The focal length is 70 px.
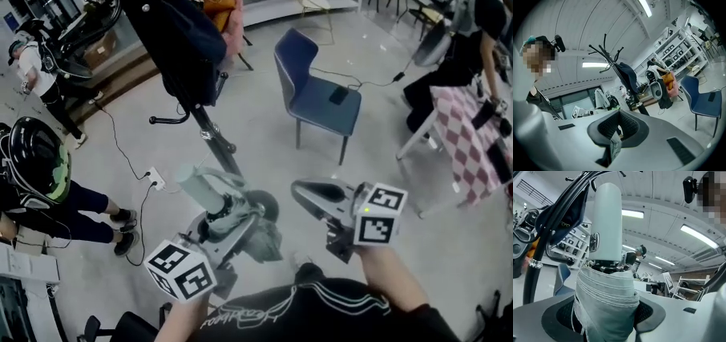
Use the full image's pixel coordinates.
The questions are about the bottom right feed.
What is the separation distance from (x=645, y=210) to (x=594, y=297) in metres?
2.455

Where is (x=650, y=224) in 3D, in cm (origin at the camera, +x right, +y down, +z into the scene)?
(112.5, -110.9, 245.0)

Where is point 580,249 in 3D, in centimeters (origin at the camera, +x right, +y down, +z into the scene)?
(-179.7, -31.3, 304.0)

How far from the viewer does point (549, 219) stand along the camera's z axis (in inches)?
5.77

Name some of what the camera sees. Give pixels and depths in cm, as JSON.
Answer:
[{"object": "pale stubby handle", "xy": [607, 221], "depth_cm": 8.1}, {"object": "folded grey-green umbrella", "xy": [607, 308], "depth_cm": 6.2}]

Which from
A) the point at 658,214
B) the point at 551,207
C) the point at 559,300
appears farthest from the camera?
the point at 658,214

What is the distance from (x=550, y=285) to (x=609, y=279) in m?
1.925

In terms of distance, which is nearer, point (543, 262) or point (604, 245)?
point (604, 245)

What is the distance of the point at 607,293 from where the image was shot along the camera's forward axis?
0.209 feet

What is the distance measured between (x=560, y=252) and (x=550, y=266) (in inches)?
24.60

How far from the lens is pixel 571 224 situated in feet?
0.780

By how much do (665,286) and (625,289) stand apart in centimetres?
20.0

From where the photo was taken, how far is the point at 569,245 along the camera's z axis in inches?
89.62

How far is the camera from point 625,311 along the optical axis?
66 millimetres

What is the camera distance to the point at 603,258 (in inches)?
3.21

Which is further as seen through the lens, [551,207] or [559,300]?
[551,207]

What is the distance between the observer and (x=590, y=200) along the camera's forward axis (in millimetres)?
2007

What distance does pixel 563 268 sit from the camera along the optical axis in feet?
2.490
